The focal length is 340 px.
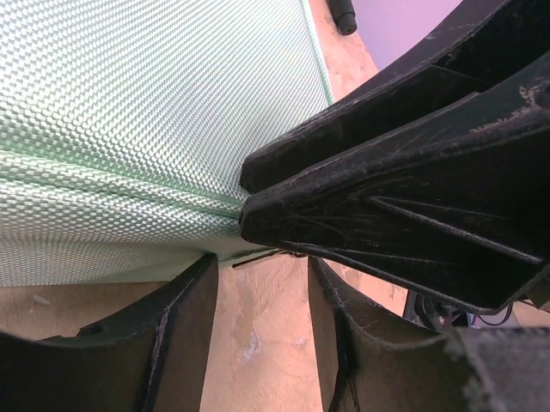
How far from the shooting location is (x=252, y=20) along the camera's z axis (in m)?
0.15

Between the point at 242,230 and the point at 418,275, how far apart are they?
0.05 m

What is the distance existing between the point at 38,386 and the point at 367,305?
73mm

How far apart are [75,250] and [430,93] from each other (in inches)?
4.34

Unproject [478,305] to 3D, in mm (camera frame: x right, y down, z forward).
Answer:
(56, 27, 94)

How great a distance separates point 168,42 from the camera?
0.10 m

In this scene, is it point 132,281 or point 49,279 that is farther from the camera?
point 132,281

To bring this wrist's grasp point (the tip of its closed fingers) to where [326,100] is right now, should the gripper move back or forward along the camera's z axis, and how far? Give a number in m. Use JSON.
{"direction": "forward", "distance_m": 0.029}

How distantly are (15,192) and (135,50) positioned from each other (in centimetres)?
5.0

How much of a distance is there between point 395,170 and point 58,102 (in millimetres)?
75

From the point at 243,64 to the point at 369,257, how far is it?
0.297 feet

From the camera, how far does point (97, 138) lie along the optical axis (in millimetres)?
77

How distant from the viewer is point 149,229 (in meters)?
0.09

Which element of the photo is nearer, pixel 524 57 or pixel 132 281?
pixel 524 57

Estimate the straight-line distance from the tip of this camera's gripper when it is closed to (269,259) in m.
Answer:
0.09

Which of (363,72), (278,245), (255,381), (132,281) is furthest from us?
(363,72)

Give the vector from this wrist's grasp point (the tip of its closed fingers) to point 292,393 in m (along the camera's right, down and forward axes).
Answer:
(0.016, 0.095, 0.067)

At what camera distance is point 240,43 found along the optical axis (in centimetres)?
13.5

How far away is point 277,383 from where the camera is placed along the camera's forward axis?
0.21m

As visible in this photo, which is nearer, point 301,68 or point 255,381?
point 301,68

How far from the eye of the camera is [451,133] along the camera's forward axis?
70mm

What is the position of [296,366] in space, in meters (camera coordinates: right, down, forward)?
(0.011, 0.107, 0.226)

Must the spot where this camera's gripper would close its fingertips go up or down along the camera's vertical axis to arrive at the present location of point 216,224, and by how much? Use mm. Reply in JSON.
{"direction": "up", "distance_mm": 20}

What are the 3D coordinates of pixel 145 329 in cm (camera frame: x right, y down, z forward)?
(-2.9, 2.6, 7.2)

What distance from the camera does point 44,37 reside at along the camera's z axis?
0.07 meters

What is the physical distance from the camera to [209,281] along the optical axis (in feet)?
0.41

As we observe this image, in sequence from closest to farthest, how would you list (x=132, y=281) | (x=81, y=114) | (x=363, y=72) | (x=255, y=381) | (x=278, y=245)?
(x=81, y=114)
(x=278, y=245)
(x=132, y=281)
(x=255, y=381)
(x=363, y=72)
